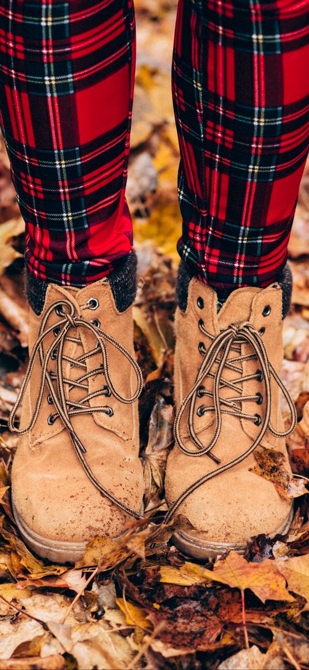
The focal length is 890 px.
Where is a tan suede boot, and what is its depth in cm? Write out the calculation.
Location: (78, 424)
Endpoints: (70, 561), (86, 287)
Apparent size = sqrt((86 - 70)^2 + (561 - 287)^2) = 274 px
Real size: about 22.3 cm
Distance = focal length * real size / apparent size = 890 * 22.3 / 274 = 72.4 cm
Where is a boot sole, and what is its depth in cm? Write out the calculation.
Location: (218, 547)
Endpoints: (179, 548), (287, 530)
Apparent size = sqrt((287 - 179)^2 + (548 - 530)^2) = 109 px
Real size: about 8.5 cm
Distance = focal length * real size / apparent size = 890 * 8.5 / 109 = 69.4 cm
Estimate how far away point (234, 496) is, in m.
0.70
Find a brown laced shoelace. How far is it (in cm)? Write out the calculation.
Location: (79, 382)
Endpoints: (59, 300), (127, 513)
Apparent size = sqrt((127 - 59)^2 + (513 - 300)^2) = 224 px
Real size: about 18.2 cm
Distance = focal length * real size / apparent size = 890 * 18.2 / 224 = 72.3 cm
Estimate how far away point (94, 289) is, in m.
0.72
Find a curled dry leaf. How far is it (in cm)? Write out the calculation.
Location: (157, 453)
Endpoints: (149, 510), (163, 398)
Apparent size = sqrt((163 - 149)^2 + (510 - 398)^2) = 113 px
Real size: about 9.9 cm
Distance = focal length * real size / apparent size = 890 * 9.9 / 113 = 78.0 cm
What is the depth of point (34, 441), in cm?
73.2
